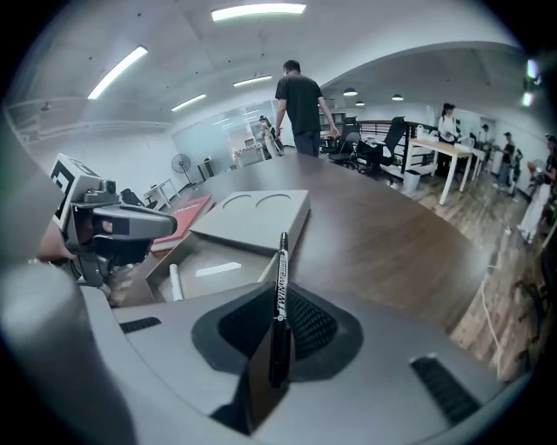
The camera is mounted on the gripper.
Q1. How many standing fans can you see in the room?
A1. I can see one standing fan.

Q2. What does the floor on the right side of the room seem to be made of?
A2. The floor seems to be made of wood or wood-look planks.

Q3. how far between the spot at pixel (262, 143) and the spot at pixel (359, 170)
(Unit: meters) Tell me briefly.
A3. It's about 3.593 meters.

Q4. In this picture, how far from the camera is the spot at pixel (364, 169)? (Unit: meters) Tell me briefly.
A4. Roughly 2.040 meters from the viewpoint.

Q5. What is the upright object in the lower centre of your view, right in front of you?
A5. A black marker pen

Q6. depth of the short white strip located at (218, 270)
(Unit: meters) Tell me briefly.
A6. About 0.214 meters.

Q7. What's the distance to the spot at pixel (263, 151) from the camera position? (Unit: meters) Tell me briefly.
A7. Estimated at 4.483 meters.

